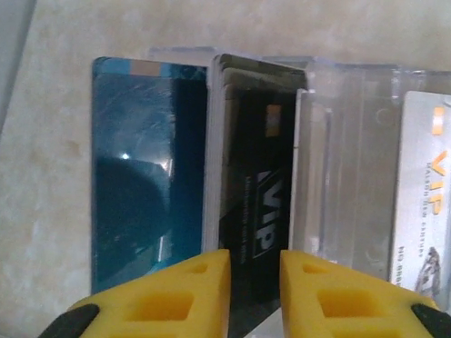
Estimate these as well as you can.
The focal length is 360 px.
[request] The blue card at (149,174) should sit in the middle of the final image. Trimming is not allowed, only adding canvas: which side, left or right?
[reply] left
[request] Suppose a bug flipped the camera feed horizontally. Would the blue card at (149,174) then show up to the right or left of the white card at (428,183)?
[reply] right
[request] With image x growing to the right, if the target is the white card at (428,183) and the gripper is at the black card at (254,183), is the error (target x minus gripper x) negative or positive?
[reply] positive
